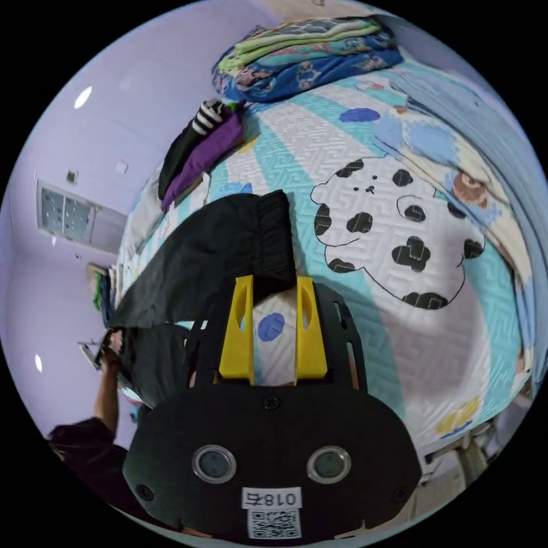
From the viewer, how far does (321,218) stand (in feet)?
0.63

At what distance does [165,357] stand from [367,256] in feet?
1.43

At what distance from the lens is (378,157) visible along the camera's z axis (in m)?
0.16

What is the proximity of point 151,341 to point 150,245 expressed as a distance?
0.40 m

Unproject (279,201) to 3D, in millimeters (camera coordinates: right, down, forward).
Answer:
(4, -107, 208)

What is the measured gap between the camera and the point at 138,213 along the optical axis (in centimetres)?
49.3

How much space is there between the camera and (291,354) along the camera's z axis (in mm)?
172

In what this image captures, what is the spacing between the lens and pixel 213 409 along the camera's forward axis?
4.1cm

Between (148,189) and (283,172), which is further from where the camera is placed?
(148,189)

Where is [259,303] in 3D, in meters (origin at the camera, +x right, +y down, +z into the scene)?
(-0.022, 0.032, 0.212)

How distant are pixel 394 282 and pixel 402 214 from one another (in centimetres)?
8.0

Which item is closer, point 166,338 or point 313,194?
point 313,194

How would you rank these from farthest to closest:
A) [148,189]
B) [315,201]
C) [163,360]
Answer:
[148,189] > [163,360] > [315,201]

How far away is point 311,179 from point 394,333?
0.22 metres

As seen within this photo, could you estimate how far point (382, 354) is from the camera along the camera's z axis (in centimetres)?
11.7

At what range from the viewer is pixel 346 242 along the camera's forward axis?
171 millimetres

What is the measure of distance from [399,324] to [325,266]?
0.329 ft

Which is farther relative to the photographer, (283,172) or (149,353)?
(149,353)

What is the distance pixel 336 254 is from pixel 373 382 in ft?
0.45

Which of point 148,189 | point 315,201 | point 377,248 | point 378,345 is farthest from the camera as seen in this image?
point 148,189

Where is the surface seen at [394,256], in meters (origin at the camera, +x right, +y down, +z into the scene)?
(0.119, -0.023, 0.136)

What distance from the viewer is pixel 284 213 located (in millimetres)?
206

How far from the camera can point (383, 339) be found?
12.1cm
